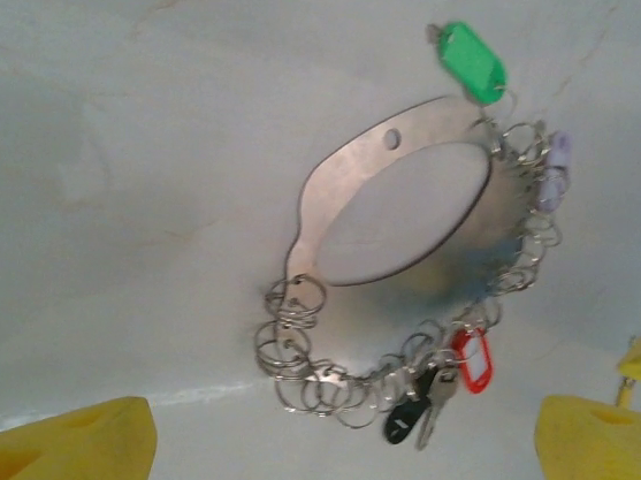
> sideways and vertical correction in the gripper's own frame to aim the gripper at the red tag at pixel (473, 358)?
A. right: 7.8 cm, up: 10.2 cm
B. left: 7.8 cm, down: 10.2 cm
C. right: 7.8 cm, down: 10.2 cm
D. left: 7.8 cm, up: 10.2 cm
C
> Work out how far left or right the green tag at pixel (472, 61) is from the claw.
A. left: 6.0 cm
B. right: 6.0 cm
B
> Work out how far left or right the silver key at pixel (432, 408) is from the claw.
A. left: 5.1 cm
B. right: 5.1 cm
B
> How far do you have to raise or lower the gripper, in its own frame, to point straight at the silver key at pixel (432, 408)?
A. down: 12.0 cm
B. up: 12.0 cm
A
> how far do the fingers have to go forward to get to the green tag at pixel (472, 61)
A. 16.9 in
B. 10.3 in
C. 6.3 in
C
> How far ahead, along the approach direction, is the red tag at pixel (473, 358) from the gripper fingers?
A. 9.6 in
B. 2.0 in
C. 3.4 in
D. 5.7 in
D
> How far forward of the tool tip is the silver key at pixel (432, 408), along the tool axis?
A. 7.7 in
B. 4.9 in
B
